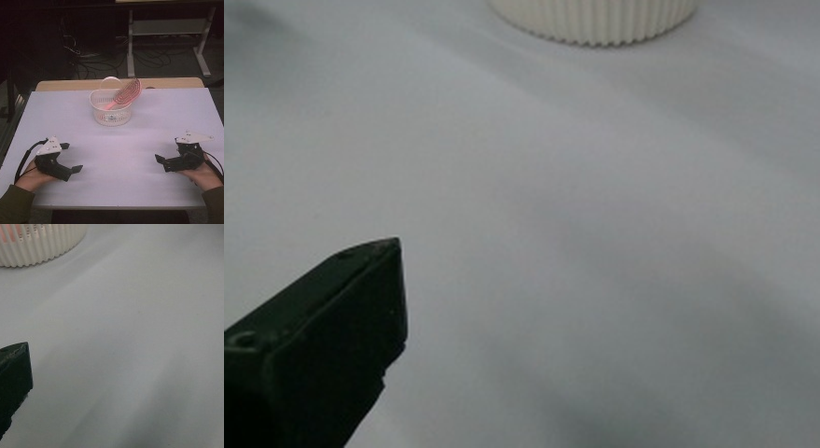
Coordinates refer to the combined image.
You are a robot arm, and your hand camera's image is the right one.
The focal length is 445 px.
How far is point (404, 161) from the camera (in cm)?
21.1
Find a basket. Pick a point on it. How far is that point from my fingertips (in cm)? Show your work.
Where the fingertips would meet: at (611, 244), depth ≈ 11.2 cm
Basket: at (594, 5), depth ≈ 23.9 cm
Ahead = object depth − fingertip depth = 23.9 − 11.2 = 12.7 cm
Right of the fingertips ≈ 0.1 cm
Down from the fingertips ≈ -12.2 cm
Straight-line distance = √(ahead² + right² + down²) = √(12.7² + 0.1² + (-12.2)²) = 17.6 cm
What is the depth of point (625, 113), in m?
0.22
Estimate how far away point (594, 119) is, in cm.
22.2
